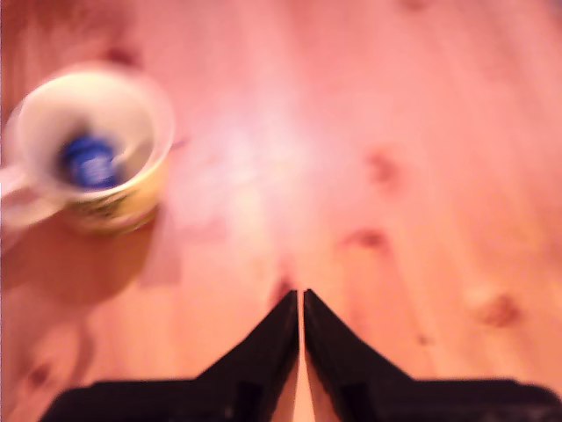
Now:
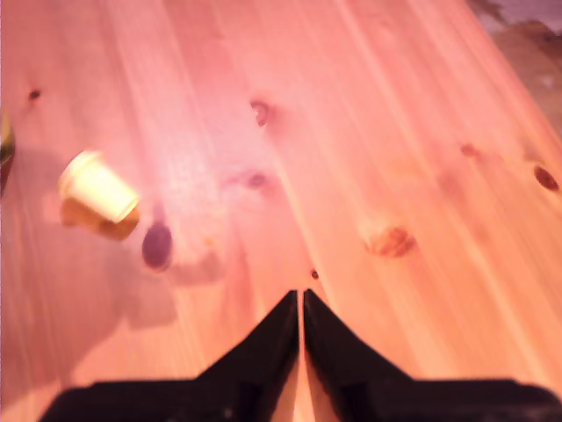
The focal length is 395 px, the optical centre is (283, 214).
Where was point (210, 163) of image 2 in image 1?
[326, 222]
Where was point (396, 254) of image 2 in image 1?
[500, 323]
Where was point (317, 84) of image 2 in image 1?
[423, 144]
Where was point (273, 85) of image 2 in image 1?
[382, 144]
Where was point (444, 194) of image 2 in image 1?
[548, 263]
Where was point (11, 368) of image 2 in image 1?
out of view
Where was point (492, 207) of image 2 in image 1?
out of view
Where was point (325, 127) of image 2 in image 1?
[431, 189]
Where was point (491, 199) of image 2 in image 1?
out of view
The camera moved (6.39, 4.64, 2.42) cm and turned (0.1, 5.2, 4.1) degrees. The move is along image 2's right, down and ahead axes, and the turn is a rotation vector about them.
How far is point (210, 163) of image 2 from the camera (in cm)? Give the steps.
In image 1: (326, 222)
Lens distortion: small
With the camera's turn undone = (326, 222) rotated by (-0.1, -5.2, -4.1) degrees = (290, 221)
Parallax in x = 290 - 210 = 80 px
Pixels from centre = 290 - 283 = 7 px
Depth = (focal length · move right - pixels from centre · move ahead) / parallax = (395 · 6.39 - 7 · 2.42) / 80 = (2524.05 - 16.94) / 80 = 2507.11 / 80 = 31.3 cm
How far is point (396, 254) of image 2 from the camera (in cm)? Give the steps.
In image 1: (500, 323)
Lens distortion: small
With the camera's turn undone = (500, 323) rotated by (-0.1, -5.2, -4.1) degrees = (462, 305)
Parallax in x = 462 - 396 = 66 px
Pixels from centre = 462 - 283 = 179 px
Depth = (focal length · move right - pixels from centre · move ahead) / parallax = (395 · 6.39 - 179 · 2.42) / 66 = (2524.05 - 433.18) / 66 = 2090.87 / 66 = 31.7 cm
